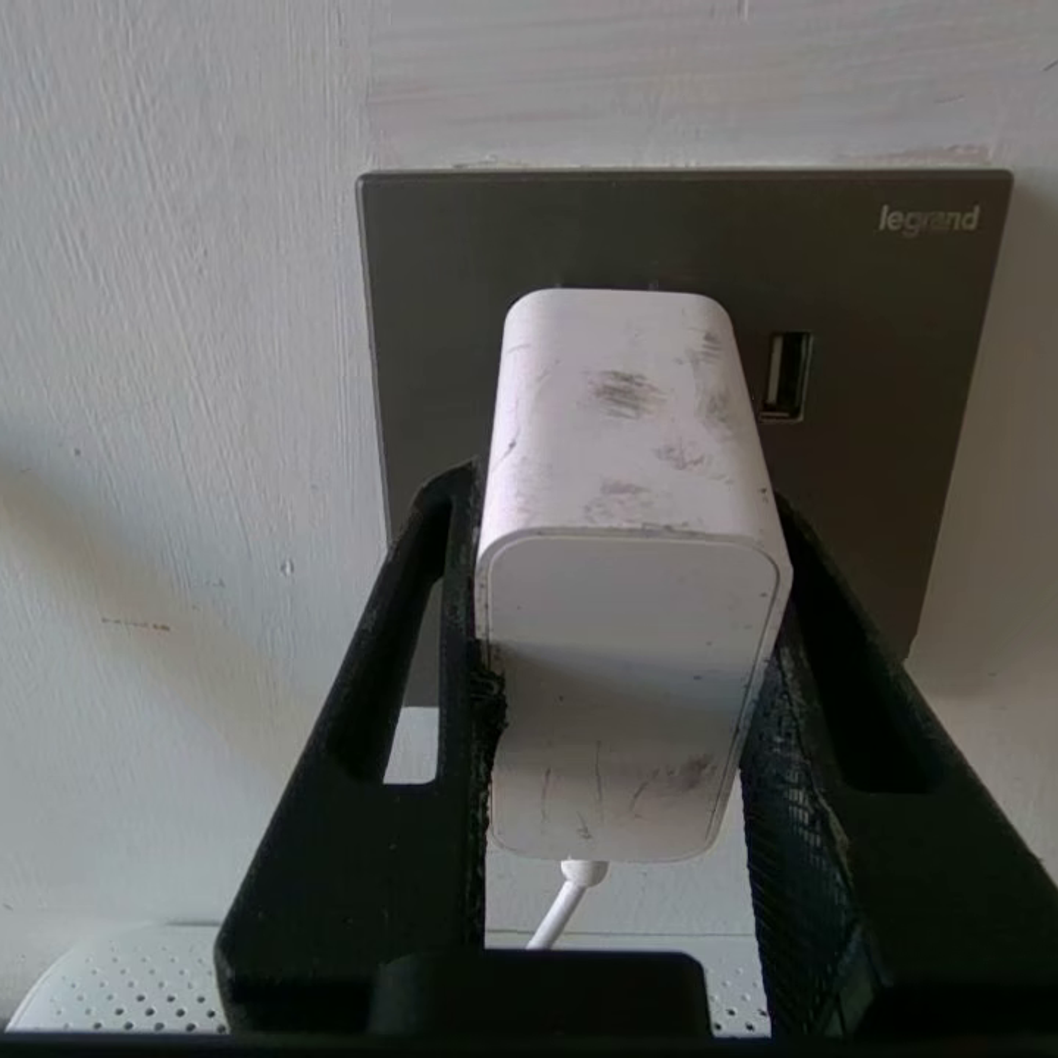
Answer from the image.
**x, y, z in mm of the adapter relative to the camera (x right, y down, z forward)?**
[10, 4, 89]

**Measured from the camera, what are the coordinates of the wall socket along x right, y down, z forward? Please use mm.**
[47, -33, 127]

